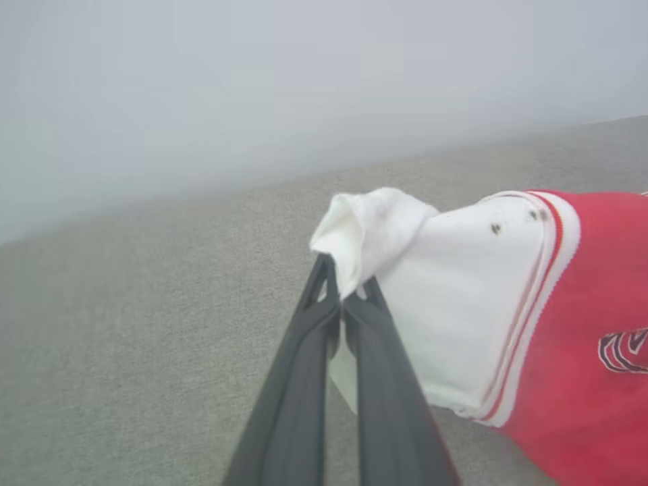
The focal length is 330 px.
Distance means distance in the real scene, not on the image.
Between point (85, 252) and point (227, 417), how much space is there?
0.777 ft

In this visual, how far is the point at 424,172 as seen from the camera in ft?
1.247

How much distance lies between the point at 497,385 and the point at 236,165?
484 millimetres

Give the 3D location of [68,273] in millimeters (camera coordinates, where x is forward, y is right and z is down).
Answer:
(327, -238, 28)

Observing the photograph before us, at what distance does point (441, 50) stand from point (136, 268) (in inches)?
18.82

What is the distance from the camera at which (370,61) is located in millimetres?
450

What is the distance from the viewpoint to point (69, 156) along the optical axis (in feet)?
1.537

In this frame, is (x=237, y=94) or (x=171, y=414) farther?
(x=237, y=94)

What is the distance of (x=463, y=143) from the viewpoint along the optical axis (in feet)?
1.929

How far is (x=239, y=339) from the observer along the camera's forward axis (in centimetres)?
25.7

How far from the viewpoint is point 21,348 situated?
10.80 inches

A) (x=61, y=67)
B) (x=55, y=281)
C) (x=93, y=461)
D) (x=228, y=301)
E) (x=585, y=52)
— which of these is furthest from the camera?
(x=585, y=52)

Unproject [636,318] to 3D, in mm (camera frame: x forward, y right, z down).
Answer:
(148, 157, 39)

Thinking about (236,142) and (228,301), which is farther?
(236,142)

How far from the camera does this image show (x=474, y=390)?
0.439ft

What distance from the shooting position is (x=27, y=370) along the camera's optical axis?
0.856 feet

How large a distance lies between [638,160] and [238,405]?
52.1 centimetres
